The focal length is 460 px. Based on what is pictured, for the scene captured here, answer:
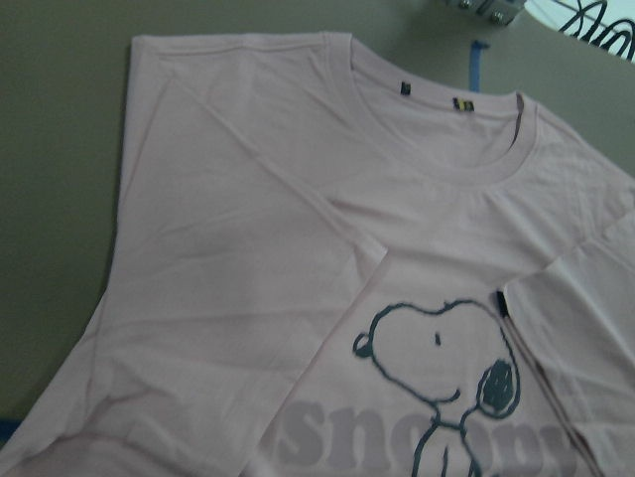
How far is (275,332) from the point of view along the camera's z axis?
27.2cm

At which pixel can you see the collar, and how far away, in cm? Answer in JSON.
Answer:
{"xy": [437, 176], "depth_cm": 34.6}

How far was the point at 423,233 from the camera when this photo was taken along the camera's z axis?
12.86 inches

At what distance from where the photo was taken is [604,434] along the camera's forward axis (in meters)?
0.321

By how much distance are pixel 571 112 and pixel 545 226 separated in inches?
4.93

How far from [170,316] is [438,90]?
0.268 metres

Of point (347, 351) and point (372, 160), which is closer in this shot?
point (347, 351)

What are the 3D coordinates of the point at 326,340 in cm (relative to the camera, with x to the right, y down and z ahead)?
(0.5, 6.0, 28.0)

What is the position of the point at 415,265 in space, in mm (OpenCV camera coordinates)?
(67, 17, 316)

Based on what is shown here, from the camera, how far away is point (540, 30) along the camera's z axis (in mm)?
437

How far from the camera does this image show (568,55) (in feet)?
1.441

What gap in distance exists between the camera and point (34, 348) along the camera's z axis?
0.232 meters

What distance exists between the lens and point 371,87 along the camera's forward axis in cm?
35.1

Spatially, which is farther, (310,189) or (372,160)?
(372,160)

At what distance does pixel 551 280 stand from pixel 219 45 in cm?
29.4

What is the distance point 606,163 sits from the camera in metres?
0.411

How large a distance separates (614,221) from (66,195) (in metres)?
0.416

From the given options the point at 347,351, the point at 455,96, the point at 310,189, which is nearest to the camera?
the point at 347,351
